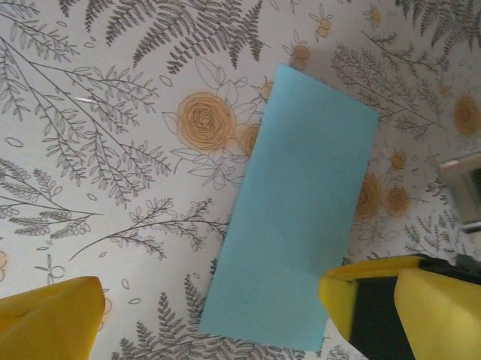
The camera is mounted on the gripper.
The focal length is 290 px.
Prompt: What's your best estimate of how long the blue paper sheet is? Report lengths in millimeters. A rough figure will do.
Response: 198 millimetres

